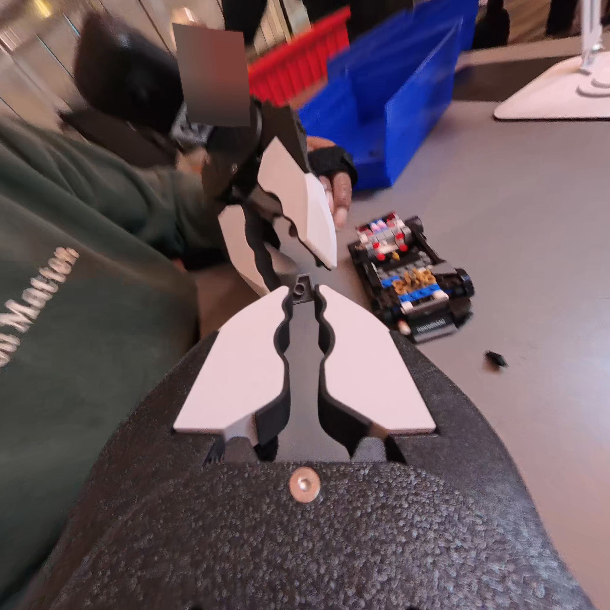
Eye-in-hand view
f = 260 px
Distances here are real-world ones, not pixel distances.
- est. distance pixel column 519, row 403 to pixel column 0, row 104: 290.2in.
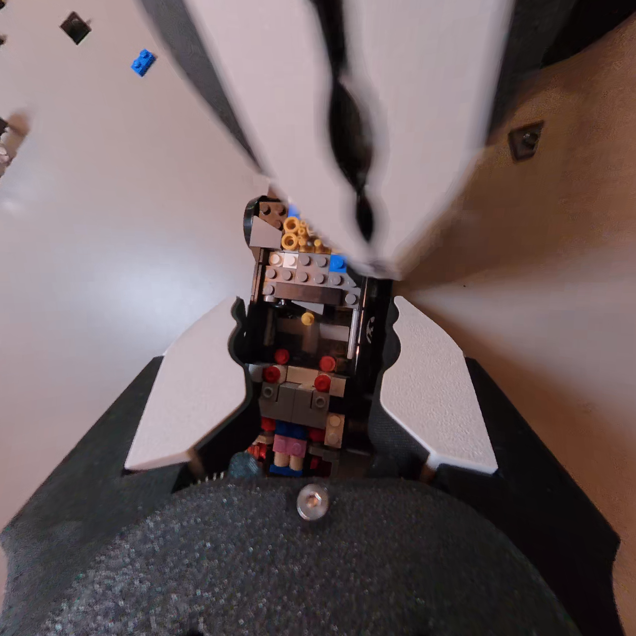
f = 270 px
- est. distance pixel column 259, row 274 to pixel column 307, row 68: 3.3in.
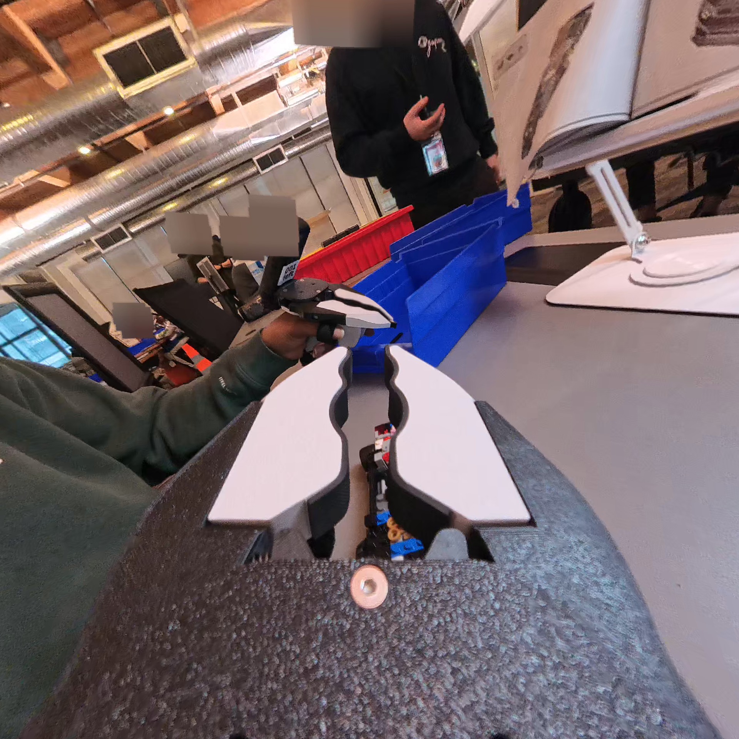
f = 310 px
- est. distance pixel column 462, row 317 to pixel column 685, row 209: 111.7in.
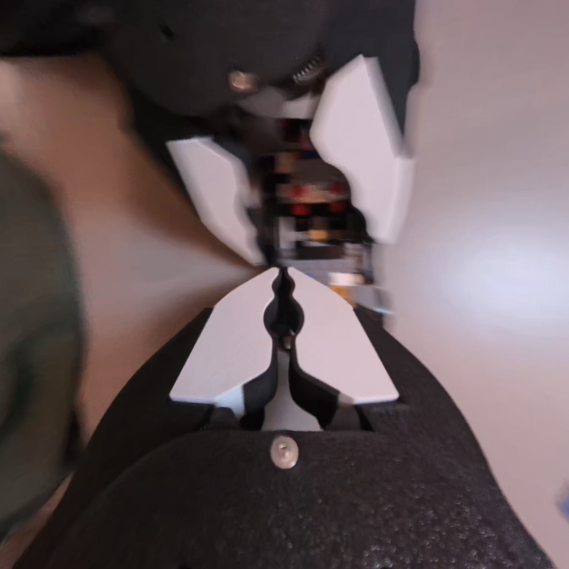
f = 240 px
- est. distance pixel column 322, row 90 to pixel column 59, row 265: 9.1in.
